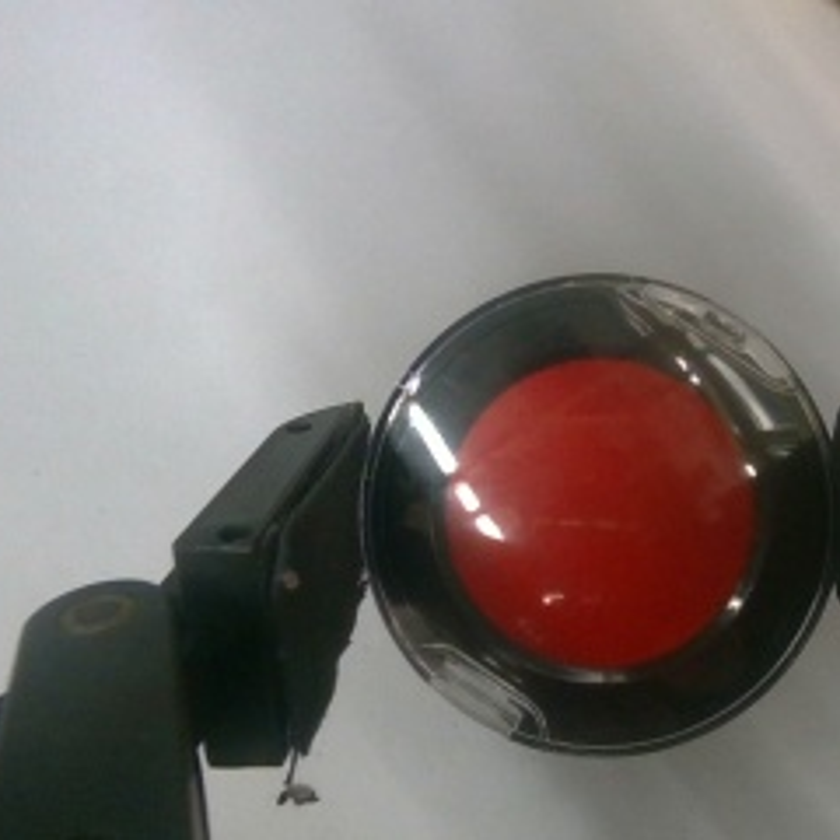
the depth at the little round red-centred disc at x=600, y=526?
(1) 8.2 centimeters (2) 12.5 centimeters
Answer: 1
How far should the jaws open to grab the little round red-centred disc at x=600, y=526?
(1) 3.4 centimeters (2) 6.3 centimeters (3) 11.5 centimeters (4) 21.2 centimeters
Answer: 1
